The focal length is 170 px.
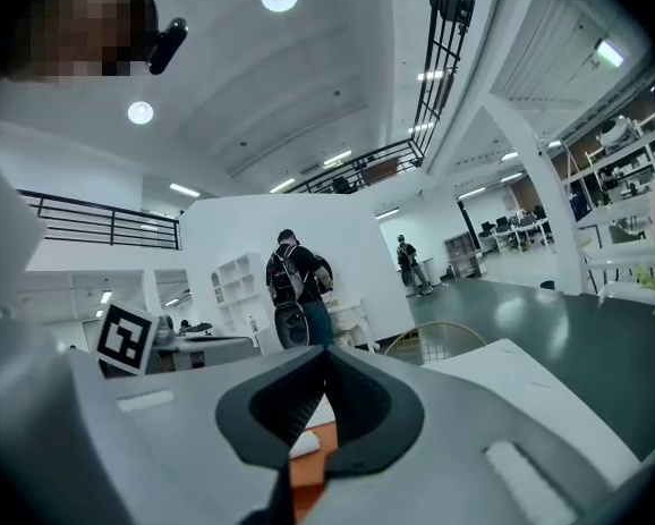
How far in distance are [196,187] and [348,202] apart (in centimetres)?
503.4

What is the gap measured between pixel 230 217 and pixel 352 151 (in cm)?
593.2

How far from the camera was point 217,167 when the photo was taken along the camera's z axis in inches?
197.15

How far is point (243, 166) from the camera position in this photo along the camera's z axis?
5442 millimetres

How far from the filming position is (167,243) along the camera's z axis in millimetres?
3426

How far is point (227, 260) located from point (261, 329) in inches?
55.18

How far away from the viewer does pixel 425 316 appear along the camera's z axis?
8.079 ft

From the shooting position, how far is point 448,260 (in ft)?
13.33

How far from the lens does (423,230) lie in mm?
4296

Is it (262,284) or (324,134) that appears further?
(324,134)

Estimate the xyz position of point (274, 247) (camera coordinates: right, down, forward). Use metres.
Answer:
(-0.798, -0.223, 2.526)

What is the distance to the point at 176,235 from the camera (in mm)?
3269

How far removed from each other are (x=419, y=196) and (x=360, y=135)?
3487mm

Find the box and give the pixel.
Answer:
(314, 473)

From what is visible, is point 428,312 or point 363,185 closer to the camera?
point 428,312

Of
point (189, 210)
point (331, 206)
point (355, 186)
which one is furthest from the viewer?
point (355, 186)

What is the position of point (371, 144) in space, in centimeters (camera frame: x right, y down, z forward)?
(180.8, -487.5, 615.3)

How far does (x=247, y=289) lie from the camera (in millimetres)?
2473
